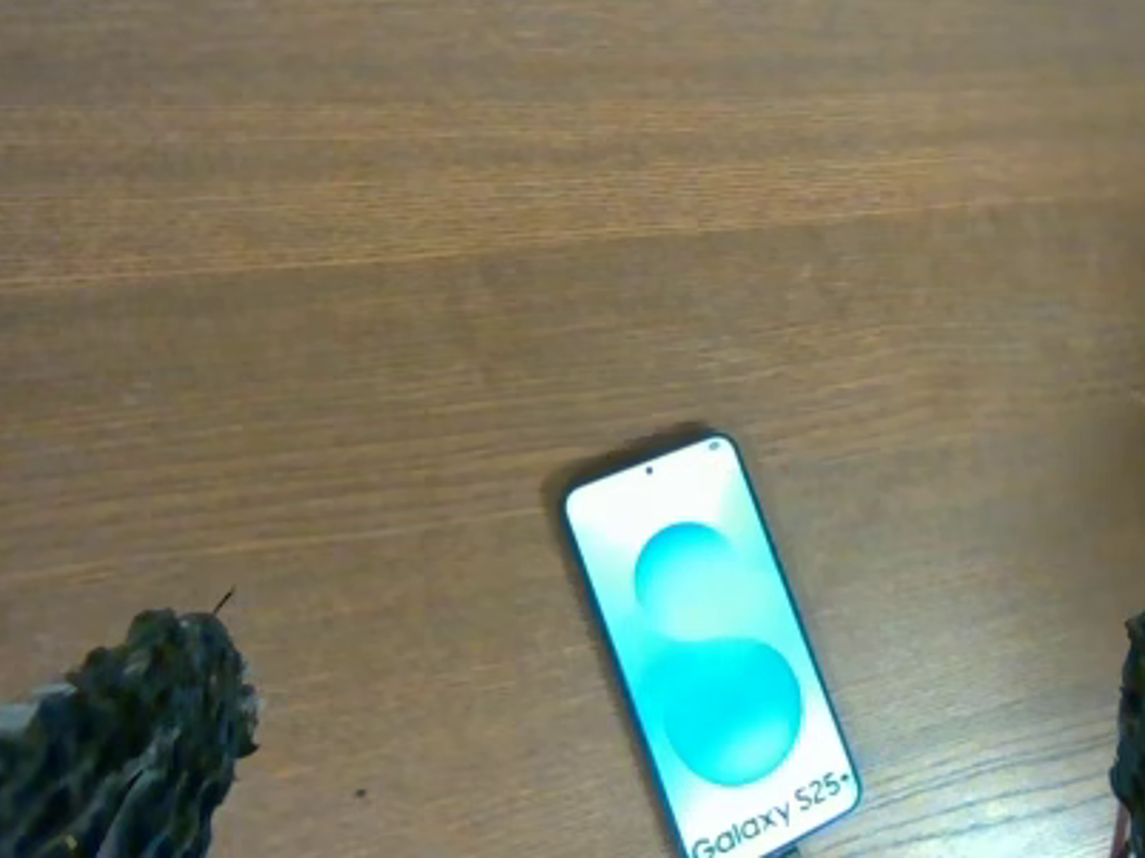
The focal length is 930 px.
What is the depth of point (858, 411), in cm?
40.6
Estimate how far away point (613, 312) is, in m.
0.38
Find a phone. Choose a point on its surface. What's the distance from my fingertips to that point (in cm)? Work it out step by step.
Where the fingertips would meet: at (690, 674), depth ≈ 9.5 cm
Phone: at (739, 728), depth ≈ 35.4 cm
Forward = object depth − fingertip depth = 35.4 − 9.5 = 25.9 cm
Right of the fingertips ≈ 1.6 cm
Down from the fingertips ≈ 11.3 cm
Straight-line distance = √(forward² + right² + down²) = √(25.9² + 1.6² + 11.3²) = 28.3 cm
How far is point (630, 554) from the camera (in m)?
0.36
